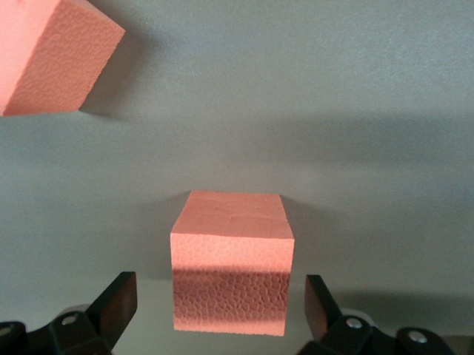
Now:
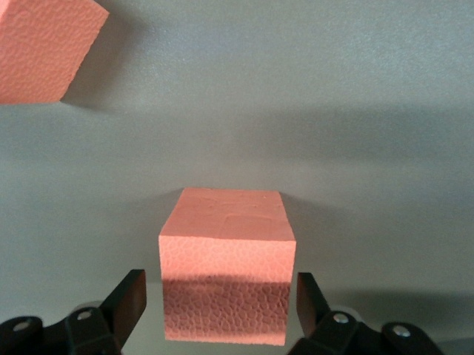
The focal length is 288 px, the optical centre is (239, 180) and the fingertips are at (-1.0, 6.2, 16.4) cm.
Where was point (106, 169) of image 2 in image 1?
[119, 173]
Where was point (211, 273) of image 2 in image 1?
[217, 267]
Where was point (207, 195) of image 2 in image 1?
[212, 197]
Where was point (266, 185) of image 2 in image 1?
[267, 188]
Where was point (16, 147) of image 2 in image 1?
[36, 152]
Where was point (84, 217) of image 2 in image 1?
[97, 217]
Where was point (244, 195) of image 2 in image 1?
[246, 198]
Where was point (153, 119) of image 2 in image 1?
[164, 127]
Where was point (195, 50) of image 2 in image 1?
[203, 64]
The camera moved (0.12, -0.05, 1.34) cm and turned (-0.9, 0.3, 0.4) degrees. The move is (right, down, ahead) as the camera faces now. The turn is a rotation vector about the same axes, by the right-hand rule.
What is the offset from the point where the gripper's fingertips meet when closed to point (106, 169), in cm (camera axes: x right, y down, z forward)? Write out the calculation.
In image 1: (119, 173)
Lens distortion: small
Without the rotation = (119, 173) rotated by (0.9, -0.3, -0.4) degrees = (117, 169)
Parallax in x = 117 - 106 = 11 px
Pixels from centre = 117 - 239 = -122 px
Depth = (focal length * move right - pixels from centre * move ahead) / parallax = (288 * 0.12 - (-122) * 1.34) / 11 = (34.56 - (-163.48)) / 11 = 198.04 / 11 = 18.0 cm
Right of the camera = (x - centre x) * depth / focal length = (106 - 239) * 18.0 / 288 = -8.3 cm
Down from the camera = (y - centre y) * depth / focal length = (169 - 180) * 18.0 / 288 = -0.7 cm
Offset = (right, down, depth) - fingertips = (-8.3, -0.7, 18.0) - (-1.0, 6.2, 16.4) = (-7.3, -6.9, 1.6) cm
Between the fingers? no
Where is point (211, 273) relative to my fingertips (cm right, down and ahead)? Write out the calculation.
In image 1: (217, 267)
Lens distortion: small, but the shift is too small to rely on once the turn is undone
Depth by eye ~ 12.6 cm
Right of the camera = (x - centre x) * depth / focal length = (211 - 239) * 12.6 / 288 = -1.2 cm
Down from the camera = (y - centre y) * depth / focal length = (273 - 180) * 12.6 / 288 = 4.1 cm
Offset = (right, down, depth) - fingertips = (-1.2, 4.1, 12.6) - (-1.0, 6.2, 16.4) = (-0.2, -2.1, -3.8) cm
Between the fingers? no
